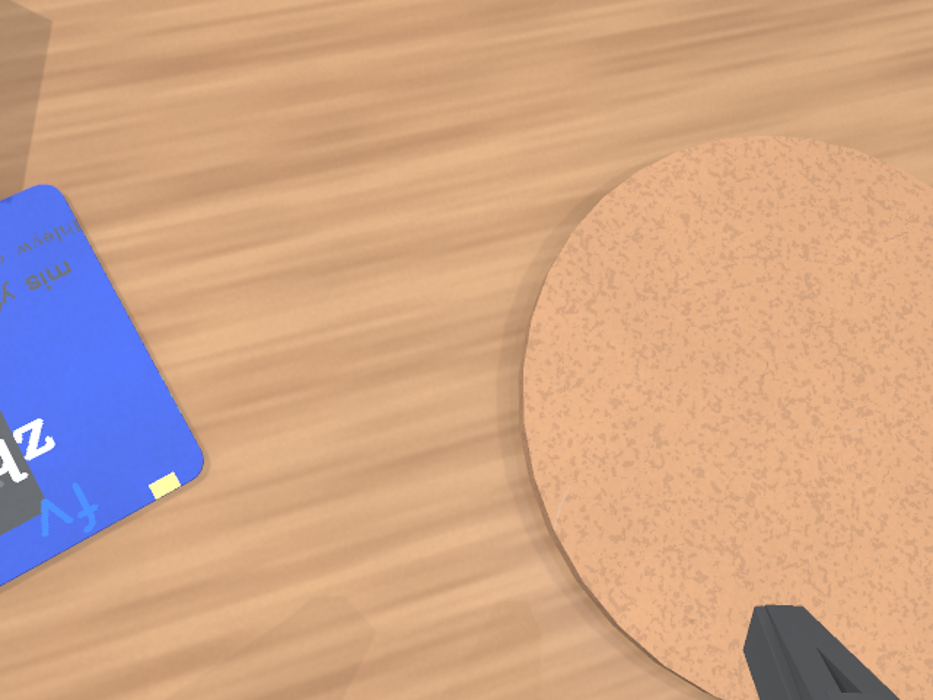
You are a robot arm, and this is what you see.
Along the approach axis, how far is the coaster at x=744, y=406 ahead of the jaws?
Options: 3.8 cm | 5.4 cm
5.4 cm
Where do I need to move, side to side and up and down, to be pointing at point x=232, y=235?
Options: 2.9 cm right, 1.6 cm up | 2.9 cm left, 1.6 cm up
2.9 cm left, 1.6 cm up
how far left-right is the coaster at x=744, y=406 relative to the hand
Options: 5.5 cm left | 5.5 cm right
5.5 cm right
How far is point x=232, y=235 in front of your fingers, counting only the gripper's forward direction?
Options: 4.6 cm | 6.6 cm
6.6 cm
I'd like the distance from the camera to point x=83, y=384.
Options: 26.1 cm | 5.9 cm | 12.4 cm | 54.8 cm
12.4 cm
